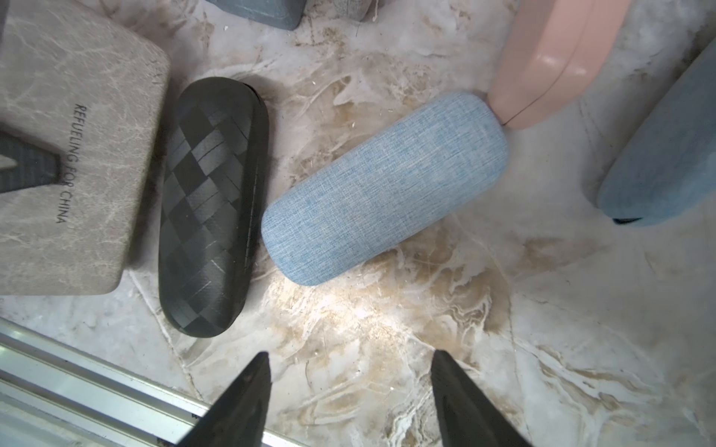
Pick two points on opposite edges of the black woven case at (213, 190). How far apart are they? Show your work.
Physical span: about 15.8 cm
Edge pixels: (197, 337), (226, 78)
Span in the image = sqrt((226 - 197)^2 + (337 - 78)^2) = 261 px
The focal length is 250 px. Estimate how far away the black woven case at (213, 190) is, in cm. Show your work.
Depth = focal length * physical span / span in the image = 250 * 15.8 / 261 = 15.1 cm
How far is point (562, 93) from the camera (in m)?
0.12
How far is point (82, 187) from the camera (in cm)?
16.5
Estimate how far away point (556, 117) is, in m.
0.17
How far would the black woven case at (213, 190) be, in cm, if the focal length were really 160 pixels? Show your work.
Depth = focal length * physical span / span in the image = 160 * 15.8 / 261 = 9.7 cm
